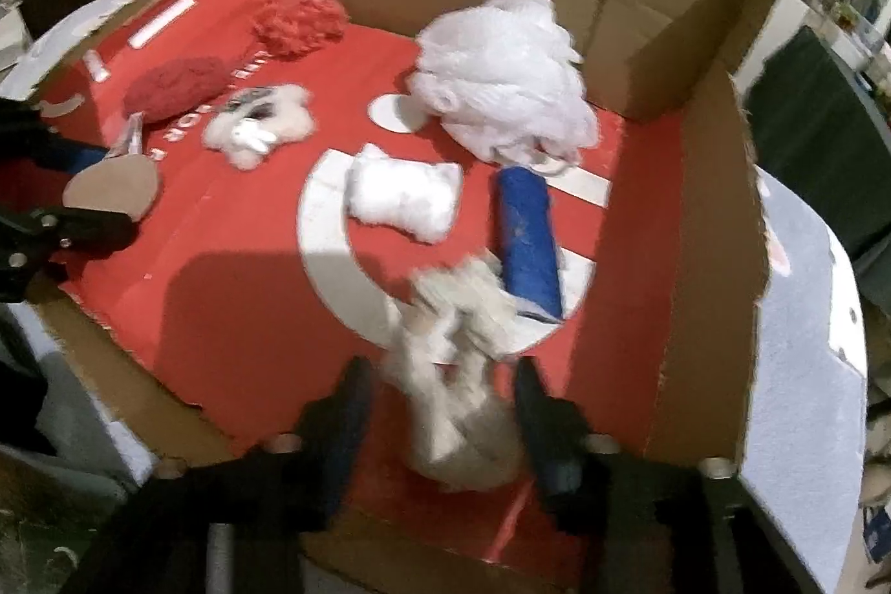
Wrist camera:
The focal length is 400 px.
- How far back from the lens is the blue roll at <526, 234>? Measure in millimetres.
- Approx. 154 millimetres.
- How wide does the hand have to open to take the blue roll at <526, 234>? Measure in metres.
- Approx. 0.023 metres.
